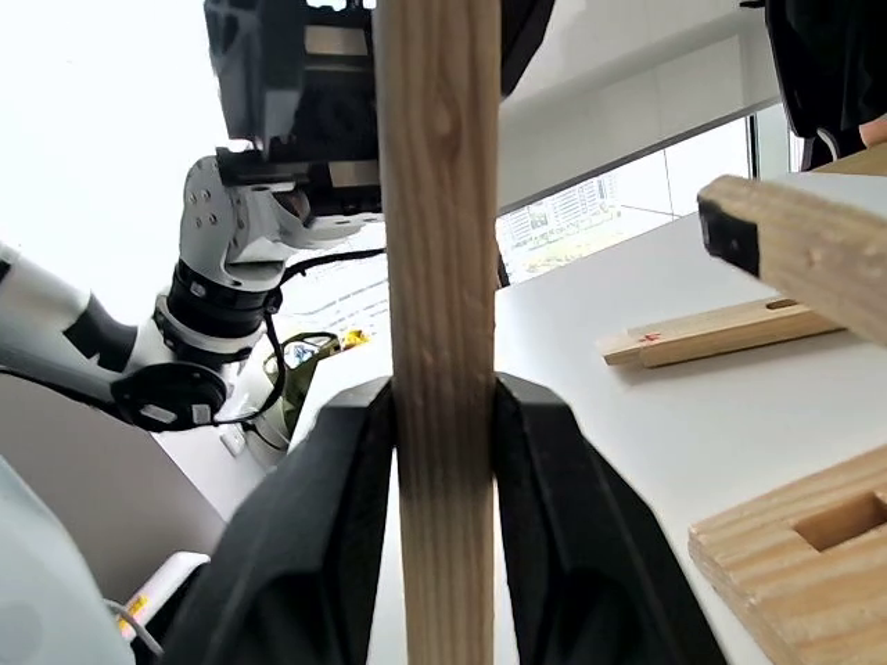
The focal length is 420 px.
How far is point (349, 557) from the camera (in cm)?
6.1
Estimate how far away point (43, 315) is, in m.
0.275
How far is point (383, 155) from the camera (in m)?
0.080
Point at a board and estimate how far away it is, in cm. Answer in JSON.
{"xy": [774, 319], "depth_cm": 29.0}
